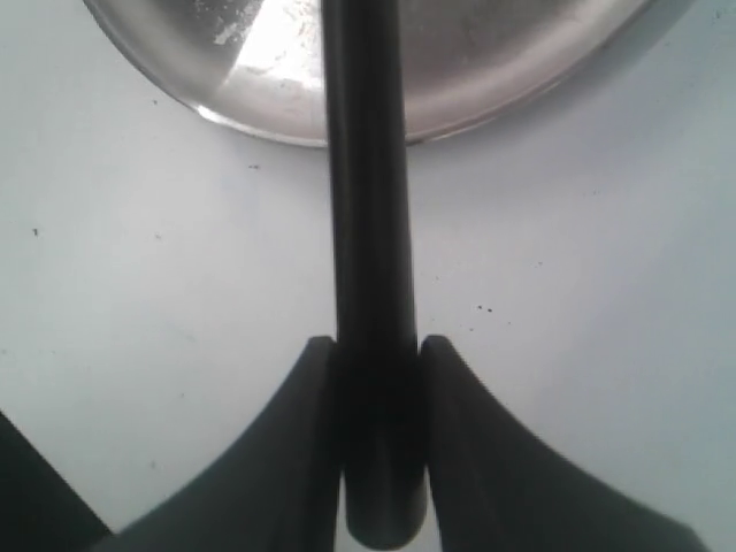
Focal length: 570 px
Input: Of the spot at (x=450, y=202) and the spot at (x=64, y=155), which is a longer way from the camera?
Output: As for the spot at (x=450, y=202) and the spot at (x=64, y=155), the farther away is the spot at (x=64, y=155).
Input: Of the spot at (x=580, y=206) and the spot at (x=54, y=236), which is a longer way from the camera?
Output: As for the spot at (x=580, y=206) and the spot at (x=54, y=236), the farther away is the spot at (x=54, y=236).
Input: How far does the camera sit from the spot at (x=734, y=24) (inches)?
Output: The distance from the camera to the spot at (x=734, y=24) is 7.9 in.
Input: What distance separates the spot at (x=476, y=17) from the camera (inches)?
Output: The range from the camera to the spot at (x=476, y=17) is 8.3 in.
